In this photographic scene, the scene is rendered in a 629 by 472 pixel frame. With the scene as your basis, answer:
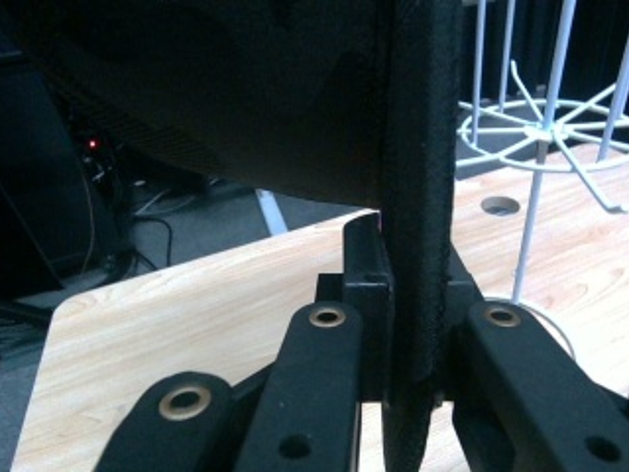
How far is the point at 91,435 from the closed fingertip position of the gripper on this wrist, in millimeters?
360

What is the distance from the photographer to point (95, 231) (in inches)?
56.88

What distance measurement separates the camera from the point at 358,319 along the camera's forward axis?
0.07m

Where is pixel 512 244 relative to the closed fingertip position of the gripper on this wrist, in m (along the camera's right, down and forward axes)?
(0.215, 0.015, 0.368)

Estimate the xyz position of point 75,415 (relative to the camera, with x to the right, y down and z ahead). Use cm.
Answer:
(-20.2, 15.3, 37.9)

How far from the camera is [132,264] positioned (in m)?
1.64

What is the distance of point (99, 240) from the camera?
147.6 cm

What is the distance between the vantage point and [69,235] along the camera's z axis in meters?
1.42

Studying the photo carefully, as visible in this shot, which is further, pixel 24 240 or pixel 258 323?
pixel 24 240

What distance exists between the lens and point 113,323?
46.8 cm

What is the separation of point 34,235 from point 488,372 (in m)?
1.59

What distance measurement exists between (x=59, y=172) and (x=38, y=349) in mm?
526

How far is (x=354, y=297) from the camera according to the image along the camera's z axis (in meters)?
0.08

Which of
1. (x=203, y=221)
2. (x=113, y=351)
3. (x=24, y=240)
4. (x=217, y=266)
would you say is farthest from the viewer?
(x=203, y=221)

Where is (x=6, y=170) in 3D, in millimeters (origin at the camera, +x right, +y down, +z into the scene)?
(-860, -185, 1268)

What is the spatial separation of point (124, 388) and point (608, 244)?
51.5cm

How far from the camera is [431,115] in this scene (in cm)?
6.1

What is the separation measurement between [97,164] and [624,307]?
71.49 inches

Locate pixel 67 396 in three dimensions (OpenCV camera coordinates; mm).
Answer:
(-219, 143, 398)

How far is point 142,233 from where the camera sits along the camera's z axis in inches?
71.64

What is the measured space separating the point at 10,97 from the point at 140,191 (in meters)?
0.94

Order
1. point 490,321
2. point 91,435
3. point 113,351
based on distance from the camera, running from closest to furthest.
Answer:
point 490,321
point 91,435
point 113,351

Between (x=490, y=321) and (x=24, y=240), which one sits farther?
(x=24, y=240)

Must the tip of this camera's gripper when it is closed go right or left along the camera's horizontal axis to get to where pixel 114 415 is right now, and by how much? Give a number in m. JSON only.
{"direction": "left", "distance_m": 0.181}

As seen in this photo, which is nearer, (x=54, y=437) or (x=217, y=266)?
(x=54, y=437)

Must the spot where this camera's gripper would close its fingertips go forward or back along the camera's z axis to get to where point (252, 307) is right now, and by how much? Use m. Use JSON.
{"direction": "forward", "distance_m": 0.349}

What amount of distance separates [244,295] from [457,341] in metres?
0.41
